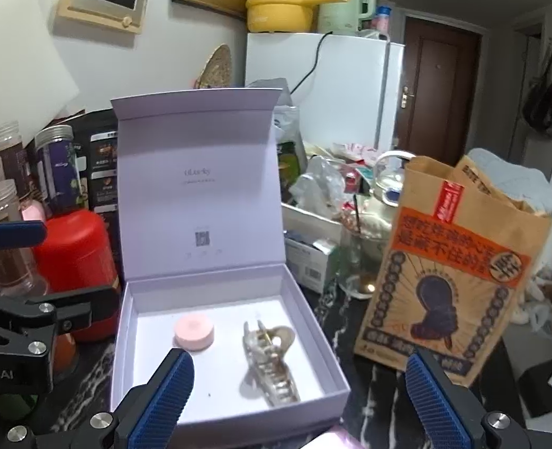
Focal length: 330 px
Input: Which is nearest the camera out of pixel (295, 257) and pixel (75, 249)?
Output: In the depth comparison of pixel (295, 257) and pixel (75, 249), the closer one is pixel (75, 249).
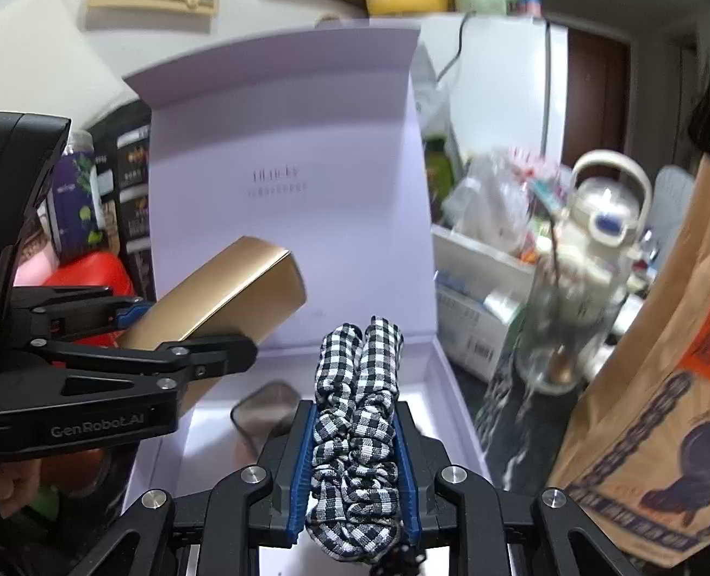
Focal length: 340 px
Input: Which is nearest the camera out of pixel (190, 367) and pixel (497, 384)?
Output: In the depth comparison of pixel (190, 367) and pixel (497, 384), the closer one is pixel (190, 367).
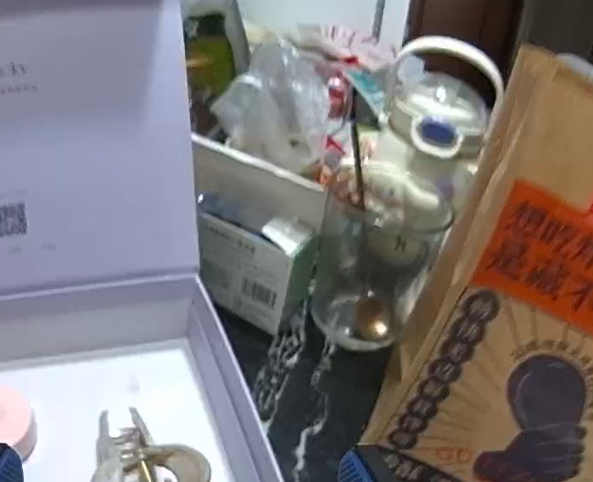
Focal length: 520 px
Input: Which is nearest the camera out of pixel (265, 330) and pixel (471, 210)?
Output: In the depth comparison of pixel (265, 330) and pixel (471, 210), the closer one is pixel (471, 210).
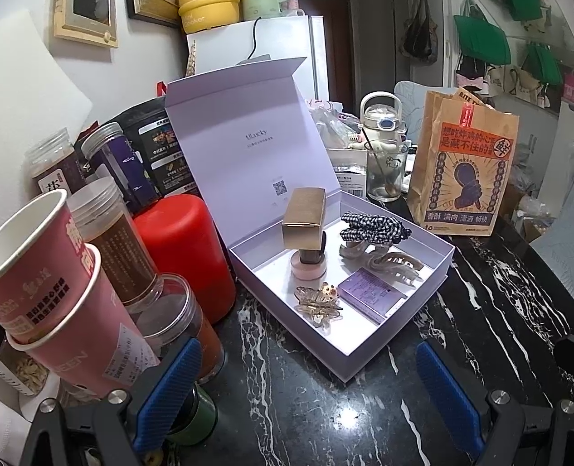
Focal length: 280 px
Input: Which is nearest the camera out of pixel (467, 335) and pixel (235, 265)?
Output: In the depth comparison of pixel (467, 335) and pixel (235, 265), the closer one is pixel (467, 335).
